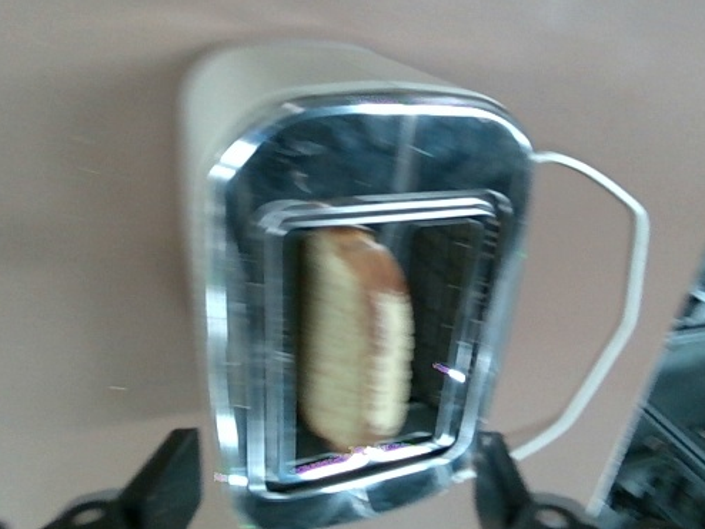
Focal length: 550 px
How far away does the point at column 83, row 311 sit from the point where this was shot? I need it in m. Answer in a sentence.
The distance between the lens and the point at column 83, row 311 is 0.401 metres.
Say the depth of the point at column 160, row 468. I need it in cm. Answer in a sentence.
The point at column 160, row 468 appears at a camera distance of 13.3 centimetres.
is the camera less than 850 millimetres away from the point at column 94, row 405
yep
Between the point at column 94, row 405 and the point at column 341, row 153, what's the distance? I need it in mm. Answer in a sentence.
Between the point at column 94, row 405 and the point at column 341, row 153, the distance is 331 millimetres.
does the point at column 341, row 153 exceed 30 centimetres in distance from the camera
nope
